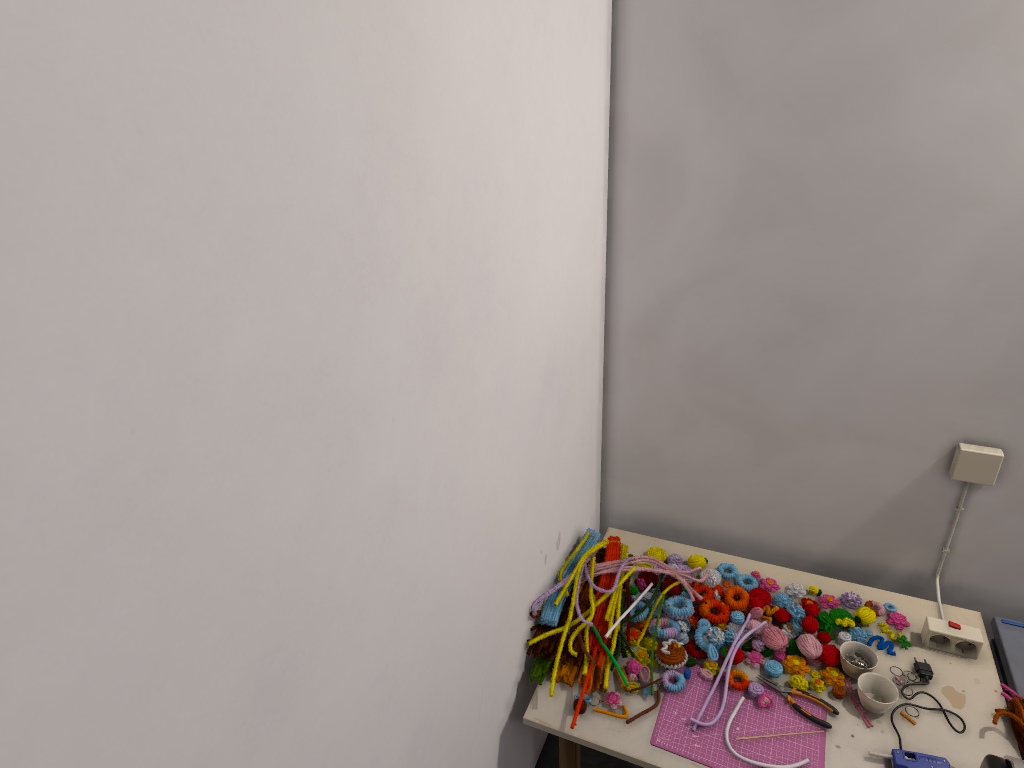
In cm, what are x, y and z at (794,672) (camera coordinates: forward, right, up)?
(134.2, 59.0, -60.2)

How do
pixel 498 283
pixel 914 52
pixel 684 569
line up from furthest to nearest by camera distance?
1. pixel 684 569
2. pixel 914 52
3. pixel 498 283

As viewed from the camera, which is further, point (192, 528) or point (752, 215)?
point (752, 215)

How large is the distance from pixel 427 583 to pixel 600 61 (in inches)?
41.24

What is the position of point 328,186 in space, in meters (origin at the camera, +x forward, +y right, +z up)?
(0.600, -0.171, 0.184)

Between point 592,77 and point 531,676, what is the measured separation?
1223 millimetres

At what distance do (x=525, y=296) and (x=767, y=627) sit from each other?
91.4 centimetres

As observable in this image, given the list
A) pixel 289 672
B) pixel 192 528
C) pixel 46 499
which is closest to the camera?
pixel 46 499

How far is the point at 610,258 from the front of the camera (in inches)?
60.46

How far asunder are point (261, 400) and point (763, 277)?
46.43 inches

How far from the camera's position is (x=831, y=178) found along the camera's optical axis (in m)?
1.284

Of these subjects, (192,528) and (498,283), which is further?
(498,283)

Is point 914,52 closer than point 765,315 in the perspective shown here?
Yes

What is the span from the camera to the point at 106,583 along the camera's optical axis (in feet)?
1.469

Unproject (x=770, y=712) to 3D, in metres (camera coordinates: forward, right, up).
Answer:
(1.266, 0.509, -0.647)

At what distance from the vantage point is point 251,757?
61.4 cm

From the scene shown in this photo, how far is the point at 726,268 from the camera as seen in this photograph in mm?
1439

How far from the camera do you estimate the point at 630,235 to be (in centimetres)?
149.3

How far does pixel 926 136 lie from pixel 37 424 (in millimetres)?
1415

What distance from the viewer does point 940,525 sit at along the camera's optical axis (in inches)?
58.84

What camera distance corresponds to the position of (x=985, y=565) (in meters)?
1.493

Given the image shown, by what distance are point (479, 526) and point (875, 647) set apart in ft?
3.187

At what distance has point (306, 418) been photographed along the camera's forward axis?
618 mm
